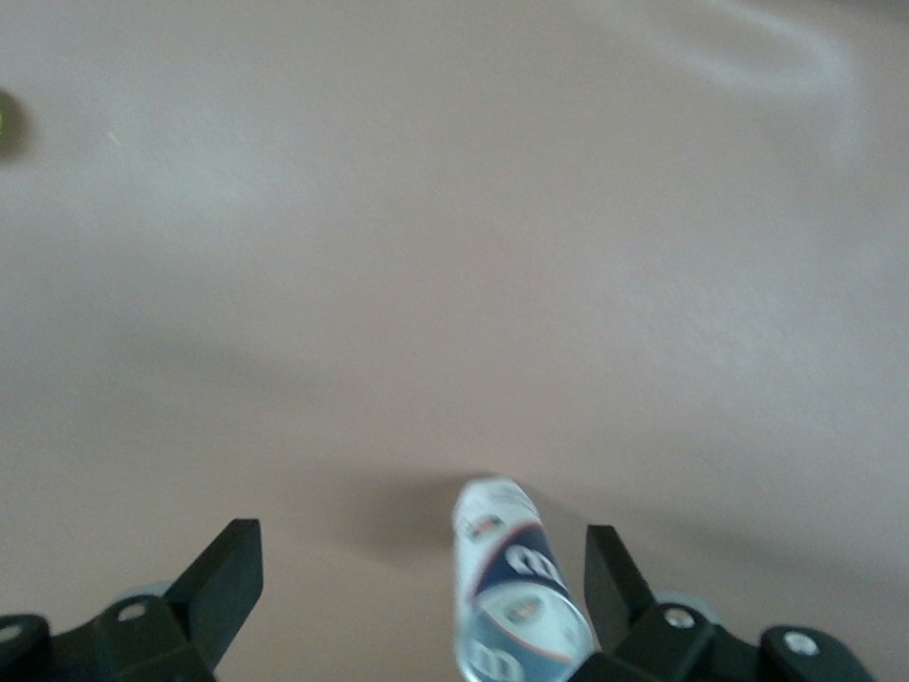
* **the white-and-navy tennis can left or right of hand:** Right.
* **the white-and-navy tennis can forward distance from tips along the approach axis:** 135 mm.
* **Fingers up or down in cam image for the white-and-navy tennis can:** Down.
